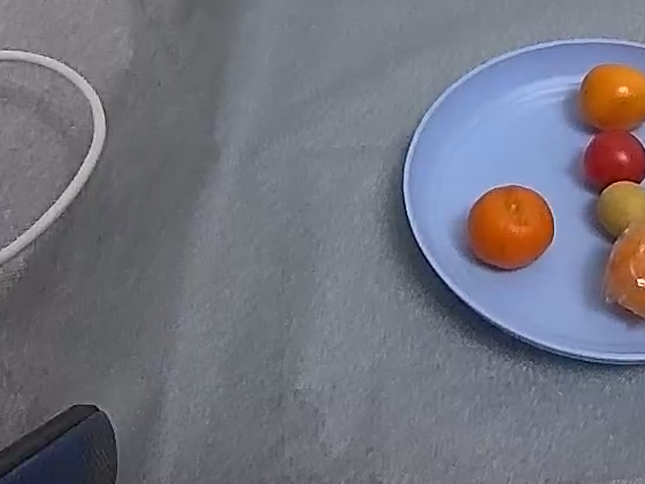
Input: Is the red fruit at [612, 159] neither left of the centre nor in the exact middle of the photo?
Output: yes
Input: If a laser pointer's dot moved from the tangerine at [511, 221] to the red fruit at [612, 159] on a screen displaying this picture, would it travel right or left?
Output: right
